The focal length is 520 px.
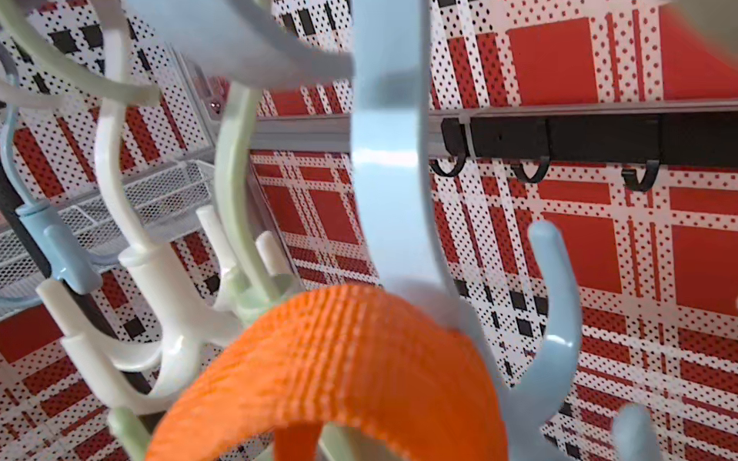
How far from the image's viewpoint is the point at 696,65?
0.290 meters

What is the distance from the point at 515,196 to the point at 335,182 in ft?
0.861

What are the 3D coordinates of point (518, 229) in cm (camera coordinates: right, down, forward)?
(14.1, -0.1, 46.7)

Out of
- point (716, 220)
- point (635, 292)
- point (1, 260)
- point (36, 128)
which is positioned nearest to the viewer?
point (716, 220)

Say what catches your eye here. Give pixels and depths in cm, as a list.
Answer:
- pale blue hook (392, 172): 8.3 cm

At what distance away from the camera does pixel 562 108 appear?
0.357 metres

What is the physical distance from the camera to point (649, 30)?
0.305 m

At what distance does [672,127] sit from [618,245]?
5.21 inches

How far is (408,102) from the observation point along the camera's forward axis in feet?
0.264

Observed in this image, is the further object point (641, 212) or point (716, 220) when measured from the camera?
point (641, 212)

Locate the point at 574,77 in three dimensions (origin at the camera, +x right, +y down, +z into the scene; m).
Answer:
(0.148, -0.102, 0.357)

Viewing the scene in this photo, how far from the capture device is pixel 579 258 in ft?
1.403

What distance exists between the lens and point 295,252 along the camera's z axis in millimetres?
824

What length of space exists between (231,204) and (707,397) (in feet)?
1.432

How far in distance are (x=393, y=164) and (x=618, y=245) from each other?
367 millimetres

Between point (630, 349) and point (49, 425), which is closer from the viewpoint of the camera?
point (630, 349)

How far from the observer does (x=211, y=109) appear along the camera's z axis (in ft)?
2.509

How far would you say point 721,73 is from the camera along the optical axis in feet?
0.920
